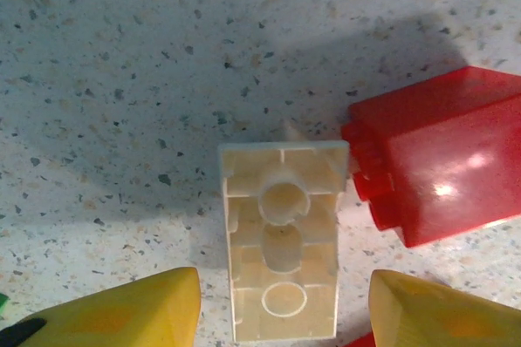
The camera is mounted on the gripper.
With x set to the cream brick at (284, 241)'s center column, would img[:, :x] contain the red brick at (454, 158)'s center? no
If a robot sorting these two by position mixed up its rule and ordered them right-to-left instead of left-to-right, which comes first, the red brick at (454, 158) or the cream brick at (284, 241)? the red brick
